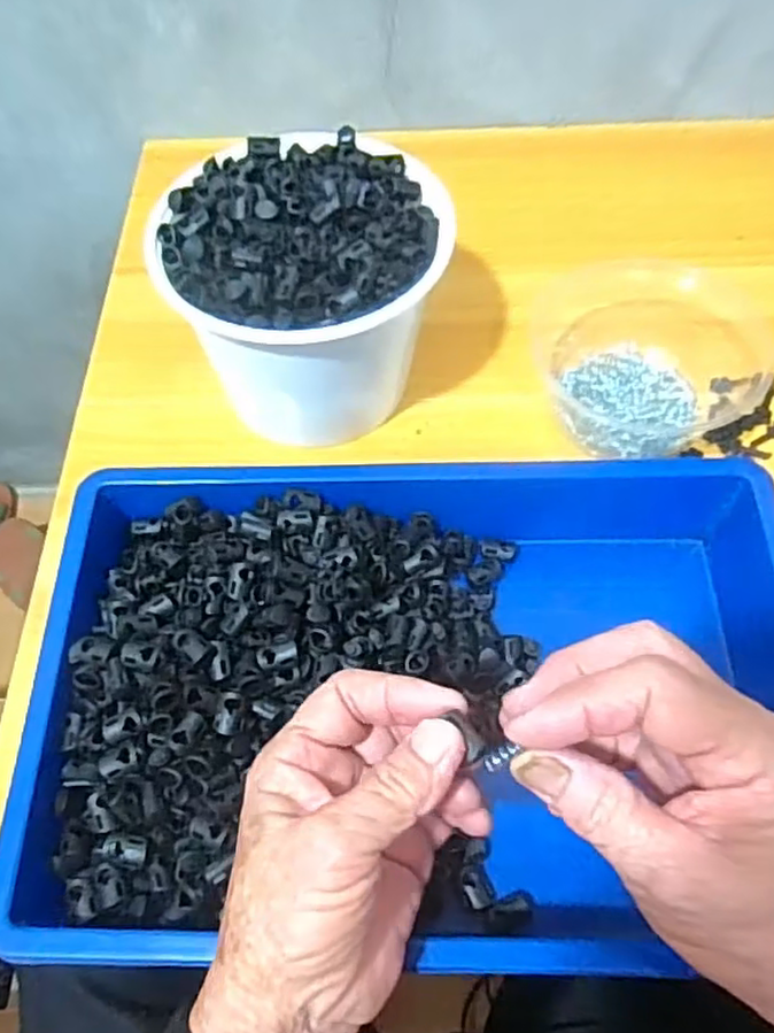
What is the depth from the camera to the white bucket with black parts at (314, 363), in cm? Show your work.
Opposite edges: (142, 247), (455, 247)
Actual span across the view ≈ 19.4 cm
Span in pixels = 455 - 142 = 313 px
Focal length ≈ 760 px
Distance from the camera = focal length * actual span / span in pixels = 760 * 19.4 / 313 = 47.1 cm
